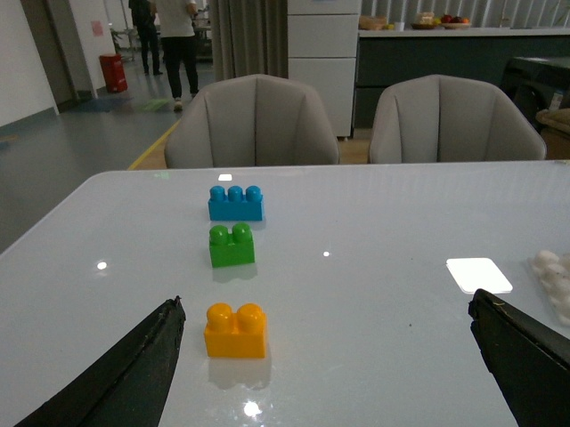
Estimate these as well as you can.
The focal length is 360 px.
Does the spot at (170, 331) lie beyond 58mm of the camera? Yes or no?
Yes.

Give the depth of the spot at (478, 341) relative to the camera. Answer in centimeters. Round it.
10

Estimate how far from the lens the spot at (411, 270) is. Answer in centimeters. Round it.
51

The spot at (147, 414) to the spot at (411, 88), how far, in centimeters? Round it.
112

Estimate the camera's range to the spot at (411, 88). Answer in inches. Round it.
41

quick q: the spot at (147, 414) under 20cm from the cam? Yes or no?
Yes.

